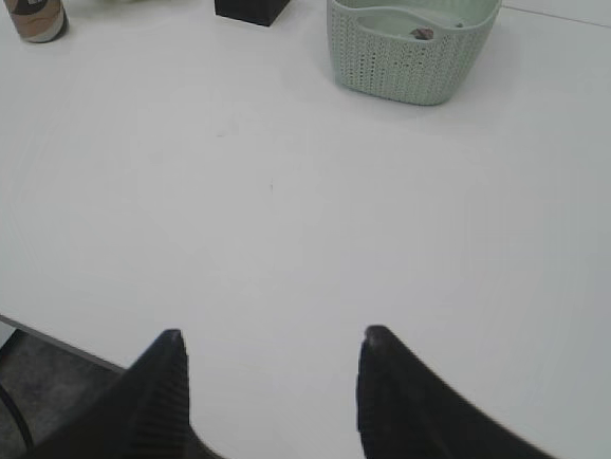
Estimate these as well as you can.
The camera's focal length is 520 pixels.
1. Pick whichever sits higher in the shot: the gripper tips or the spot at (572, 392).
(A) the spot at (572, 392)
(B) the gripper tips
(B) the gripper tips
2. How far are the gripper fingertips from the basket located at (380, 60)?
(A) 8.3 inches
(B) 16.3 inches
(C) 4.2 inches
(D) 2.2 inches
(B) 16.3 inches
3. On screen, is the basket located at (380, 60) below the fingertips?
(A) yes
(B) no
(B) no
